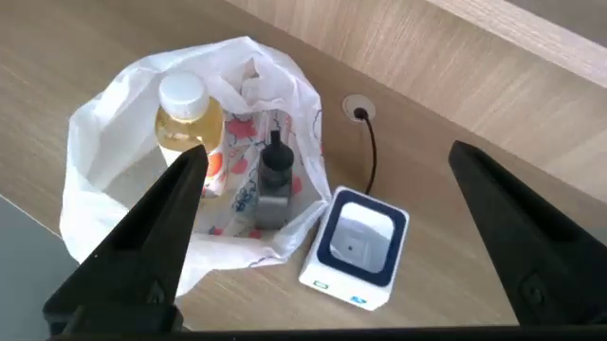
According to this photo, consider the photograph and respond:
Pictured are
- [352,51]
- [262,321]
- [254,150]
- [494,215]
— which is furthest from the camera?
[352,51]

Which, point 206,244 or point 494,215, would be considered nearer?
point 494,215

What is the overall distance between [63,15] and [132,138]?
337 millimetres

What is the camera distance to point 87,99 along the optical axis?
0.461m

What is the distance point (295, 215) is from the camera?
369 millimetres

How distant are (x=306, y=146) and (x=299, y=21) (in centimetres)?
32.7

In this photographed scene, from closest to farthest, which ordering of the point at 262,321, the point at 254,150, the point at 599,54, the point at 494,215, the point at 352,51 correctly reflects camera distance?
the point at 494,215 → the point at 599,54 → the point at 262,321 → the point at 254,150 → the point at 352,51

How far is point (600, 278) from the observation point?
0.065 meters

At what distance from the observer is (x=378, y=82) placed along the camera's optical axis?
1.883 ft

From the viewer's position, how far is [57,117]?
1.441ft

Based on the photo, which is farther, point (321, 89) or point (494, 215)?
point (321, 89)

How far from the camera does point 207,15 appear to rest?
605 mm

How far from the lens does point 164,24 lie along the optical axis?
572 millimetres

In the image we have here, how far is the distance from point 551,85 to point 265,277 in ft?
1.528

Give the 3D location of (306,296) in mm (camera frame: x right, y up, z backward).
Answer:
(6, -151, -367)

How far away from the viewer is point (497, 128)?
517mm

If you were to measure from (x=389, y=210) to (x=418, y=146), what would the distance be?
0.202 metres

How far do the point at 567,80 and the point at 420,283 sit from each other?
337 mm

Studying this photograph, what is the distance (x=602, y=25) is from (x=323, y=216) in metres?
0.305

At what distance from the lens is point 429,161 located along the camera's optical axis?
1.660 feet

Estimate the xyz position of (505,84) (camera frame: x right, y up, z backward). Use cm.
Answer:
(30.5, 12.6, -45.7)

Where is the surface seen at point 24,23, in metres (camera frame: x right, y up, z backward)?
(-0.464, 0.244, -0.514)

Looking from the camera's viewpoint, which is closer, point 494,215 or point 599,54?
point 494,215
